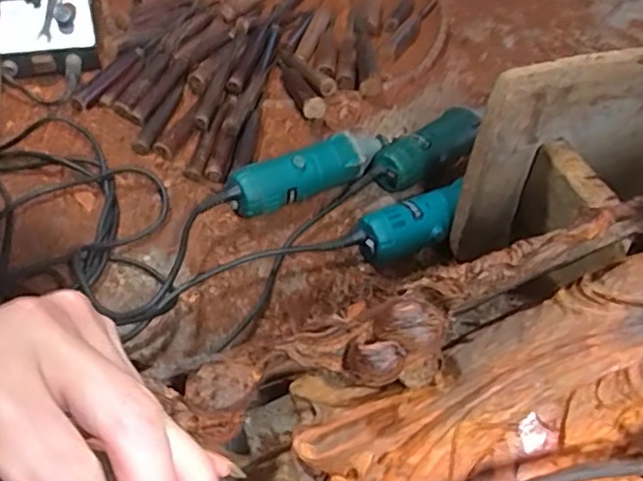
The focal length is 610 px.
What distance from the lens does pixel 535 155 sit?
1.761ft

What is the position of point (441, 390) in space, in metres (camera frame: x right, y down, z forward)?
(0.055, 0.069, 0.281)

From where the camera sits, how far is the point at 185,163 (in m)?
0.68

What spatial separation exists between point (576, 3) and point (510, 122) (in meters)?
0.65

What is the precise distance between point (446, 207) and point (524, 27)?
50.7 cm

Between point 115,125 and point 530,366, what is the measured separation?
23.41 inches

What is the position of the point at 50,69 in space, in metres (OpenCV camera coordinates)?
(-0.337, -0.213, 0.759)

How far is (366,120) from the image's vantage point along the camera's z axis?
0.76 metres

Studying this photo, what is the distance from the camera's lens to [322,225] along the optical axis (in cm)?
64.8

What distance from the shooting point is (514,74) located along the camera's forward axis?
47.2 centimetres

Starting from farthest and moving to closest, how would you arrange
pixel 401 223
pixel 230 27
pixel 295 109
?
pixel 230 27 → pixel 295 109 → pixel 401 223

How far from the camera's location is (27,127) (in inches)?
27.88

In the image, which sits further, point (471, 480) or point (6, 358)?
point (471, 480)

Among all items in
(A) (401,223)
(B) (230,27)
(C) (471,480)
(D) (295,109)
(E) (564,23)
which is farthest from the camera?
(E) (564,23)

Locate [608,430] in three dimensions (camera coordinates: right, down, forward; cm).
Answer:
(12.2, 8.1, 26.0)

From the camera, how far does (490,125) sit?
493 mm

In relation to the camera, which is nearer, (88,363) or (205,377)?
(88,363)

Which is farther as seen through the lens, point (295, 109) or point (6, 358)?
point (295, 109)

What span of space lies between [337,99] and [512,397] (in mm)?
569

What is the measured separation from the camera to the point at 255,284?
600mm

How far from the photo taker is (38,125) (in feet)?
2.31

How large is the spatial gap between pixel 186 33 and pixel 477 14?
47.1 cm

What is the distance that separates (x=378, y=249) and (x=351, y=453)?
0.34m
